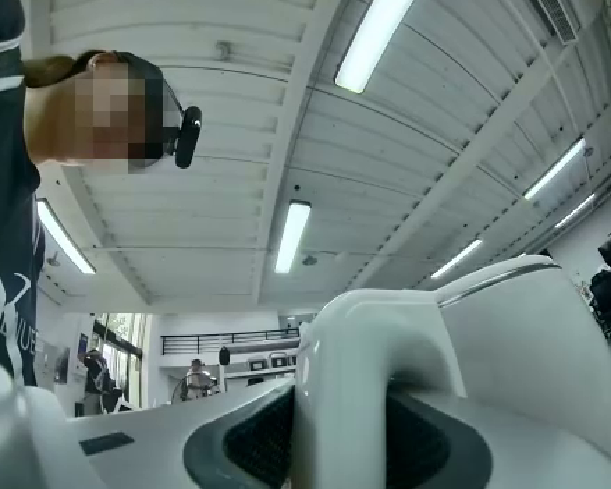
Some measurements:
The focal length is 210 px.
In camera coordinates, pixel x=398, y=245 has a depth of 3.1 meters.
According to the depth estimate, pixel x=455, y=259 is 3.2 meters from the camera.
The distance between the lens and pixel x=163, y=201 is 2.1 meters.
